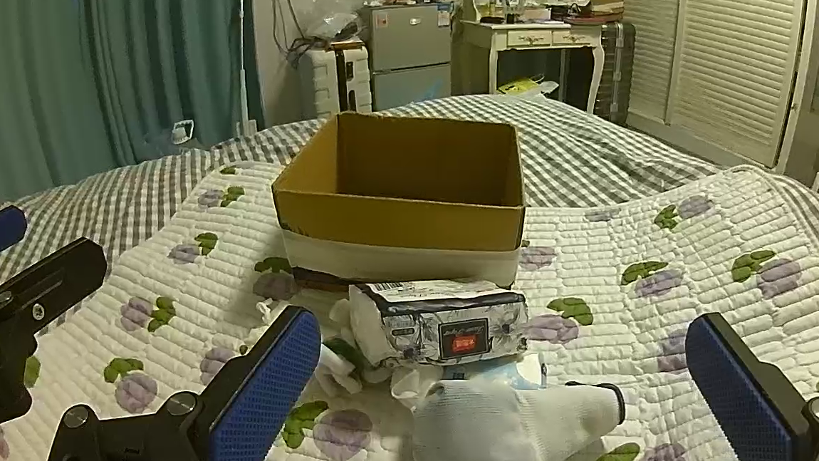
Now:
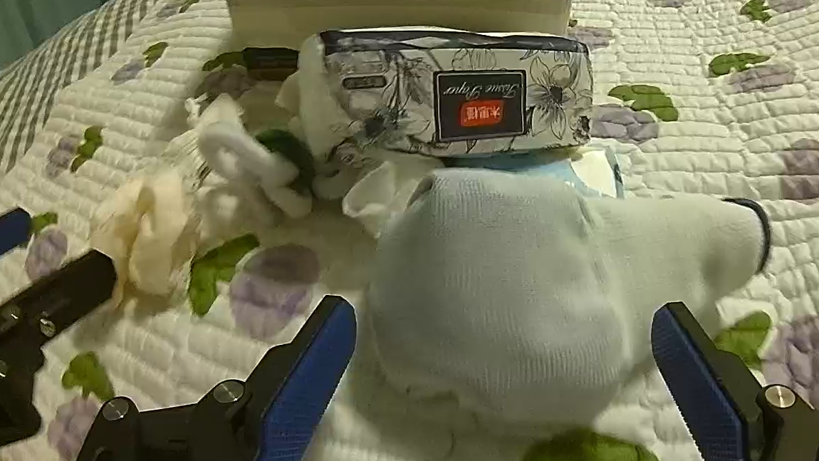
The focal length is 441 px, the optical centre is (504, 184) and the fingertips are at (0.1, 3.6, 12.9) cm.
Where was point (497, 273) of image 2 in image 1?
[475, 431]
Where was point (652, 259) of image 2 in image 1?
[553, 420]
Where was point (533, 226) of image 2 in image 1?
[490, 409]
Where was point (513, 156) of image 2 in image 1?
[483, 361]
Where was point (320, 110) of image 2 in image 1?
[379, 345]
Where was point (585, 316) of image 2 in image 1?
[518, 448]
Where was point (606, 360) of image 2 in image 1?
out of view
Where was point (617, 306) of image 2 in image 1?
[534, 443]
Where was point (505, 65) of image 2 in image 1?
[476, 316]
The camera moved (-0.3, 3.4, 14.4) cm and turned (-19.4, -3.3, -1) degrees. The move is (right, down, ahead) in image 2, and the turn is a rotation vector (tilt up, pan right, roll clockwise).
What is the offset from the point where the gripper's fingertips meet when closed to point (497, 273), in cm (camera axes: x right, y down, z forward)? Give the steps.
In image 1: (475, 431)
Lens distortion: too large to triangulate
Depth ~ 11.1 cm
Right of the camera = (x - centre x) * depth / focal length = (497 - 504) * 11.1 / 441 = -0.2 cm
Down from the camera = (y - centre y) * depth / focal length = (273 - 184) * 11.1 / 441 = 2.2 cm
From the fingertips = (right, down, depth) - fingertips = (-0.2, 2.2, 11.1) - (0.1, 3.6, 12.9) = (-0.3, -1.4, -1.8) cm
Would the fingertips close on that exact spot? maybe
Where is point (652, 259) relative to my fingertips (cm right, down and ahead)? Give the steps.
In image 1: (553, 420)
Lens distortion: large, but it mostly cancels out here
Corrected for the turn = (553, 420) rotated by (19.4, 3.3, 1) degrees = (570, 254)
Shift in x = 570 - 652 = -82 px
Pixels from centre = 570 - 504 = 66 px
Depth = (focal length * move right - pixels from centre * move ahead) / shift = (441 * (-0.3) - 66 * 14.4) / (-82) = (-132.3 - 950.4) / (-82) = -1082.7 / (-82) = 13.2 cm
Right of the camera ~ 4.7 cm
Down from the camera ~ 2.4 cm
From the fingertips = (right, down, depth) - fingertips = (4.7, 2.4, 13.2) - (0.1, 3.6, 12.9) = (4.6, -1.2, 0.3) cm
Would the fingertips close on that exact spot? maybe
